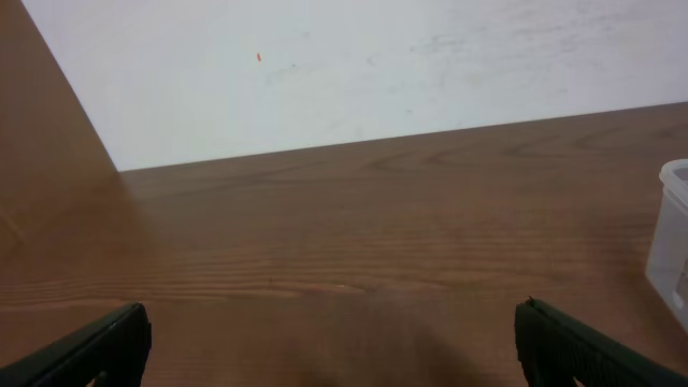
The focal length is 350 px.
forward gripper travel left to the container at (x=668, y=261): 13 cm
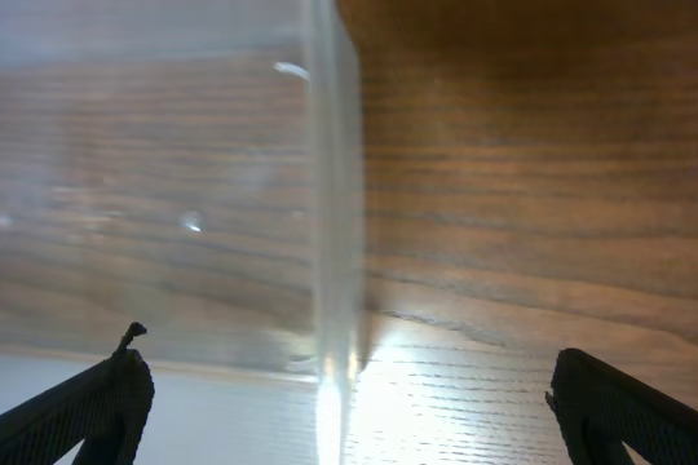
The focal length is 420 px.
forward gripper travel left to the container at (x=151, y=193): 13 cm
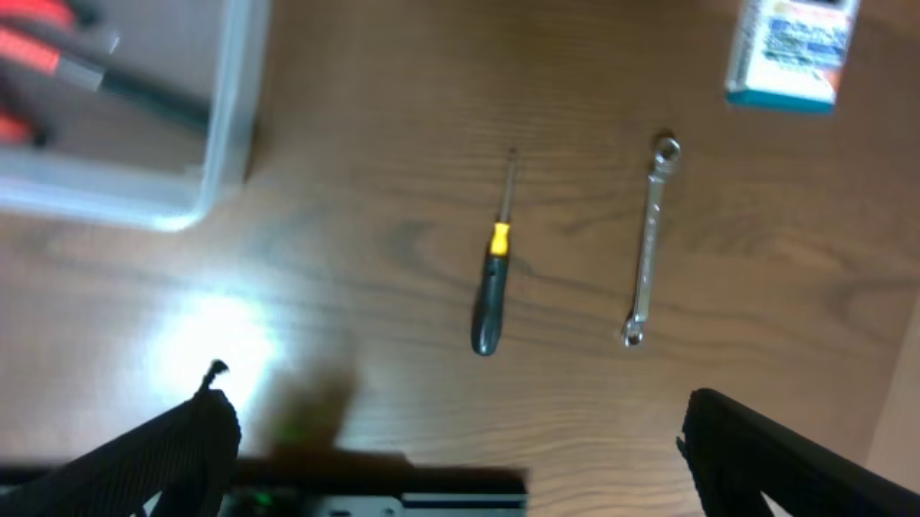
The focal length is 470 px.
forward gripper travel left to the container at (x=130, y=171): 22 cm
